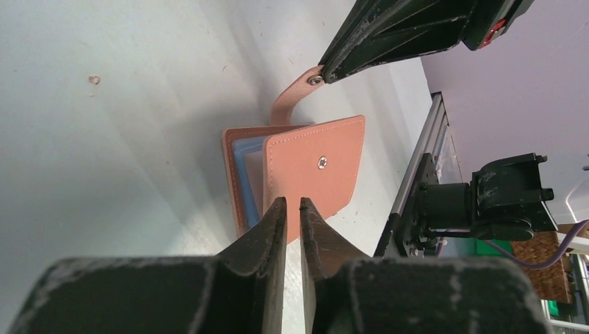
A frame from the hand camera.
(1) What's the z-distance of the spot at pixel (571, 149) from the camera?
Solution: 578mm
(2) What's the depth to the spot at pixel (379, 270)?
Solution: 33mm
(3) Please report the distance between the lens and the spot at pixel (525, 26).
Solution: 505mm
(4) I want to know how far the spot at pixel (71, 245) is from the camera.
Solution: 114mm
